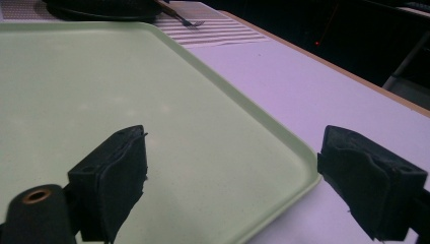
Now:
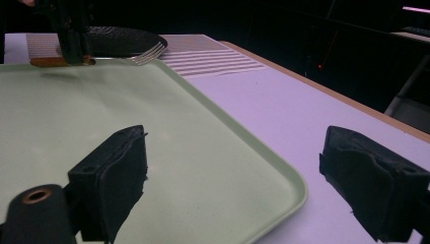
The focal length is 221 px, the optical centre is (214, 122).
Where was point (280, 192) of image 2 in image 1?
[291, 169]
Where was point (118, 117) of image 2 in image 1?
[111, 86]
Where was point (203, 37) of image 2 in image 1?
[200, 5]
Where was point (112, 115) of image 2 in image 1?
[104, 84]
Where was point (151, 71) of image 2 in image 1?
[146, 38]
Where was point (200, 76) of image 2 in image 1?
[199, 46]
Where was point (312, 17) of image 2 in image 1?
out of view
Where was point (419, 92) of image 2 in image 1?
[414, 71]
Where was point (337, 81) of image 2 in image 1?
[334, 59]
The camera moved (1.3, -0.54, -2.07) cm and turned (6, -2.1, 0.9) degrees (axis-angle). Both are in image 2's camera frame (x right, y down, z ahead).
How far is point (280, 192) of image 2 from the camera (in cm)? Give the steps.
In image 1: (291, 169)
Lens distortion: small
With the camera's turn undone = (291, 169) rotated by (-6, 2.1, -0.9) degrees = (304, 193)
Disparity in x = 304 - 280 = 24 px
Pixels from centre = 304 - 214 = 90 px
Depth = (focal length · move right - pixels from centre · move ahead) / disparity = (221 · 1.3 - 90 · (-2.07)) / 24 = (287.3 - (-186.3)) / 24 = 473.6 / 24 = 19.7 cm
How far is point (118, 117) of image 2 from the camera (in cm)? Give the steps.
In image 1: (111, 86)
Lens distortion: small
With the camera's turn undone = (111, 86) rotated by (-6, 2.1, -0.9) degrees = (121, 111)
Disparity in y = 111 - 117 = -6 px, too small to triangulate
Estimated depth ≈ 26.3 cm
